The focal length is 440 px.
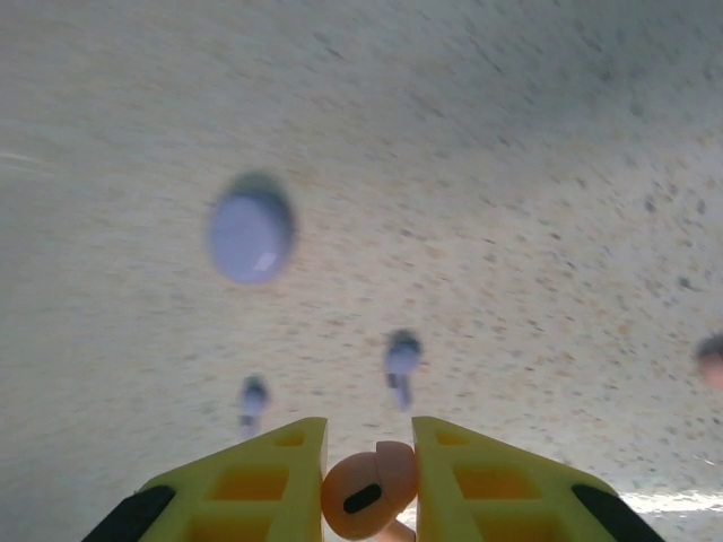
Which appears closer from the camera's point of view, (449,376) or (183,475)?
(183,475)

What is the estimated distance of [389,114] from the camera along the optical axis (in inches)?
8.14

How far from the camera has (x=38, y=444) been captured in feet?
1.16

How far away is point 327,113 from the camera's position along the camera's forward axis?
8.66 inches

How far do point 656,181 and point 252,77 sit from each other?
0.649 feet

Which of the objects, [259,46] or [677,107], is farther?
[259,46]

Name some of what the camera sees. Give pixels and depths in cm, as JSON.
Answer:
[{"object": "salmon-orange earbud", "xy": [367, 497], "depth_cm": 8.1}]

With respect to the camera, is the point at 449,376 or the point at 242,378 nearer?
the point at 449,376

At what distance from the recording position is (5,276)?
1.158 feet

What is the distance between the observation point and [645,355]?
0.17 meters

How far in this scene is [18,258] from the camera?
0.34 m

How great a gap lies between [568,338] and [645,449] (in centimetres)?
5.2

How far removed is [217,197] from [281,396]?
12.0 cm

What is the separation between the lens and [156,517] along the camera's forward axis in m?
0.06

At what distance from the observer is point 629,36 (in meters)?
0.17

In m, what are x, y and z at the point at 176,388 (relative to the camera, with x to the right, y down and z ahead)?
(-0.119, 0.073, 0.281)

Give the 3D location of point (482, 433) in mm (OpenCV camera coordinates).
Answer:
(55, 72, 201)

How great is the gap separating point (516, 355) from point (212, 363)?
17.5cm
